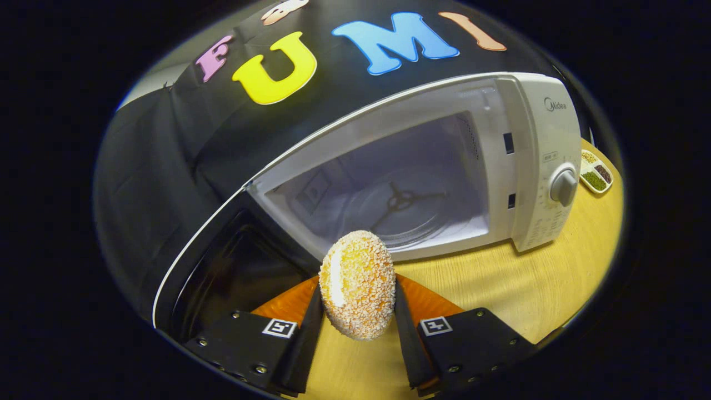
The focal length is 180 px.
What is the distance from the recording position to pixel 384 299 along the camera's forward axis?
10.2 cm

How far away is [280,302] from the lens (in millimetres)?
92

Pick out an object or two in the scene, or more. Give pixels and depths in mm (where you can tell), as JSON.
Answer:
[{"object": "table", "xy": [500, 283]}, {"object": "door", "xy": [222, 278]}, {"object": "knob", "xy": [564, 186]}, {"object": "food", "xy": [358, 284], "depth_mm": 106}]

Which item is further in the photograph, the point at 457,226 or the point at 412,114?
the point at 457,226

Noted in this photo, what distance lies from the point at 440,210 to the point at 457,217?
3.3cm

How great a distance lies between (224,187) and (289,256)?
656 mm

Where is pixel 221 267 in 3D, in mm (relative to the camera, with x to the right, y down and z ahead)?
(-148, 79, 141)

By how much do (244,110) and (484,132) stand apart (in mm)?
704

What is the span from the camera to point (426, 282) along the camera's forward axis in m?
0.221

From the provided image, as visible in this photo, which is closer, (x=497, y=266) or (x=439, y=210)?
(x=497, y=266)

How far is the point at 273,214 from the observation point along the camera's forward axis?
0.779 feet

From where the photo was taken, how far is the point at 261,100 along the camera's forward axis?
443 mm

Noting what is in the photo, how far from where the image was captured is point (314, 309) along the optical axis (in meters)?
0.092

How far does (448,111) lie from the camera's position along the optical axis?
0.104m

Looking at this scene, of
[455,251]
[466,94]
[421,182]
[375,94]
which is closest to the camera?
[466,94]

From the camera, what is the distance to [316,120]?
48.9 centimetres

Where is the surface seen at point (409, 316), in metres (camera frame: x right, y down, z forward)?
(0.030, 0.072, 0.079)

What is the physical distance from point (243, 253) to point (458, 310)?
0.732ft
